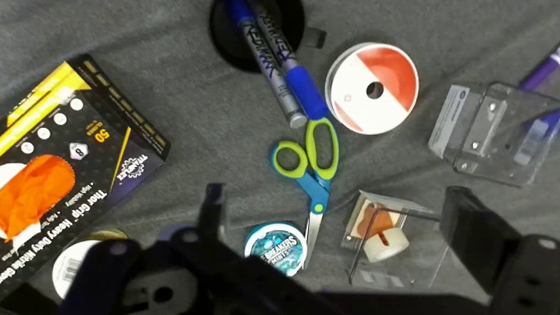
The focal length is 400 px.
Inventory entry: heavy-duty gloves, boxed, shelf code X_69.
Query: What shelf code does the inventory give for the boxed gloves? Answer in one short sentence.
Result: The shelf code is X_69.
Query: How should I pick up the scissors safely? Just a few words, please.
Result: By the handles, blades closed.
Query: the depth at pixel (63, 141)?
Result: 38.1 cm
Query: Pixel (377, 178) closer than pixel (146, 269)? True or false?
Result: false
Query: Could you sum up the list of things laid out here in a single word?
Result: Supplies
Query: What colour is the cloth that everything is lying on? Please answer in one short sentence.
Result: The cloth is dark grey.
